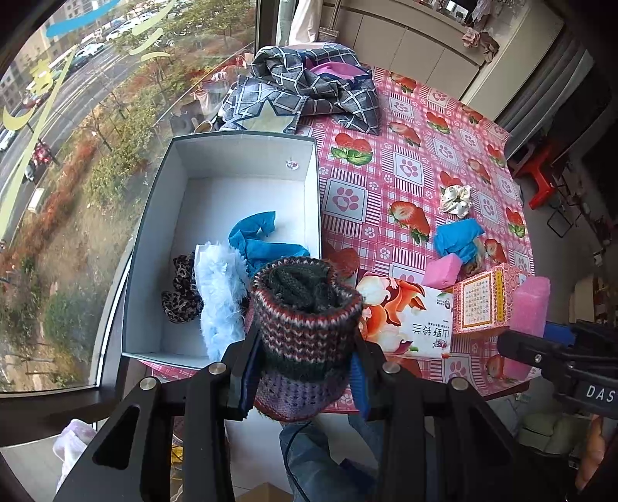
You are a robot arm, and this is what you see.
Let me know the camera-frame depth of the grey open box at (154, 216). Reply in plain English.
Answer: The camera sees the grey open box at (154, 216) at a depth of 241 mm.
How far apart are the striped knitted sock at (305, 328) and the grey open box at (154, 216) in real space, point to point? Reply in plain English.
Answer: A straight line from the striped knitted sock at (305, 328) to the grey open box at (154, 216) would be 255 mm long.
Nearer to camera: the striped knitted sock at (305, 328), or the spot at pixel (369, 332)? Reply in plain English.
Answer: Out of the striped knitted sock at (305, 328) and the spot at pixel (369, 332), closest to the camera is the striped knitted sock at (305, 328).
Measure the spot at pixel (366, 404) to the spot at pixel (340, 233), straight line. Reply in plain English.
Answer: As the crow flies, the spot at pixel (366, 404) to the spot at pixel (340, 233) is 303 mm.
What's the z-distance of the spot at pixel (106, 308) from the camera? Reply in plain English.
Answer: The spot at pixel (106, 308) lies at roughly 576 mm from the camera.
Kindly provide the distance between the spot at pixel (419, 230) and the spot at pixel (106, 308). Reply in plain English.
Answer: The straight-line distance between the spot at pixel (419, 230) and the spot at pixel (106, 308) is 900 mm.
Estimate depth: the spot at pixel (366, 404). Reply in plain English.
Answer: From the look of it, the spot at pixel (366, 404) is 65 mm from the camera.
